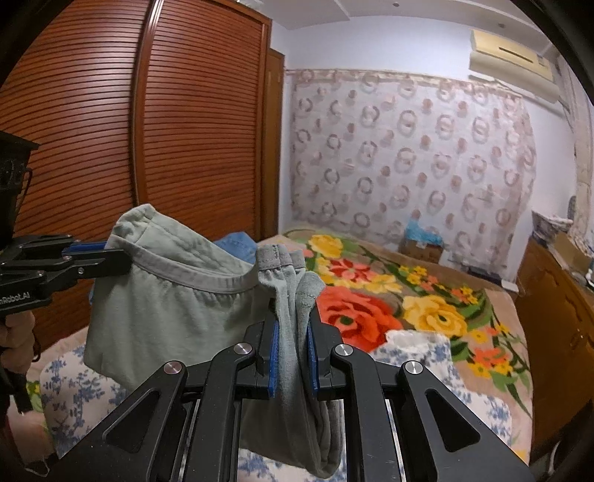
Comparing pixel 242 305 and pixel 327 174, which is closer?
pixel 242 305

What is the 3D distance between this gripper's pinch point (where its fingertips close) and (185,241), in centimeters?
10.4

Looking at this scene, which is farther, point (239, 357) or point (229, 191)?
point (229, 191)

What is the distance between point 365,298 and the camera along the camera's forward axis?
2.936 feet

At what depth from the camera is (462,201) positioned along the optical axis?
142.1 centimetres

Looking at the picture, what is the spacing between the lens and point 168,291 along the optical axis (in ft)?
0.485

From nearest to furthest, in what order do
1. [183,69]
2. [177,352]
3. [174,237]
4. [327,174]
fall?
[177,352] → [174,237] → [183,69] → [327,174]

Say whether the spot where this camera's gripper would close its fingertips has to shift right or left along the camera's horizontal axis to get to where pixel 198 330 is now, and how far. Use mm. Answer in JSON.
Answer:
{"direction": "left", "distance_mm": 64}

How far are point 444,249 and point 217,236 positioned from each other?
1.730 meters

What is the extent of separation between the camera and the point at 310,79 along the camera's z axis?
1.732 metres

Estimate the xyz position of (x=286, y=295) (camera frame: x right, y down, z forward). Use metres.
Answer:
(-0.002, 0.024, 0.107)

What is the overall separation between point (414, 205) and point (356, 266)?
3.183 ft

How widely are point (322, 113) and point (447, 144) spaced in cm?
112.3

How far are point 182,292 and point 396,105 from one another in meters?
1.983

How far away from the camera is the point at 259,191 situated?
1.293m

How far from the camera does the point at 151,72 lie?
0.549 metres

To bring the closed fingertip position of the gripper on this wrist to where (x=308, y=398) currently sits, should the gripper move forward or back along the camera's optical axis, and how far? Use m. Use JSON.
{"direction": "back", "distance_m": 0.040}

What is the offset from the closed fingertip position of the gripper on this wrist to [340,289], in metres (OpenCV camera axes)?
(0.209, 0.149, 0.813)

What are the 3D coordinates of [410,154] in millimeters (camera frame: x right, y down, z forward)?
(957, -729, 1550)

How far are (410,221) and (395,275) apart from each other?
908 millimetres

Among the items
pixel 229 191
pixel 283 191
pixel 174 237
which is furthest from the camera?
pixel 283 191

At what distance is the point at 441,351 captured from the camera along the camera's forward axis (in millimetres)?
533

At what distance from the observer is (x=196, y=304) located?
0.477ft

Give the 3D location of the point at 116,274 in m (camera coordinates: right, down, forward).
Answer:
(-0.127, 0.021, 0.130)

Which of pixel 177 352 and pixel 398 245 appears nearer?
pixel 177 352

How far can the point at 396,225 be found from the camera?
1.814m

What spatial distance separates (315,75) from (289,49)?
1.689ft
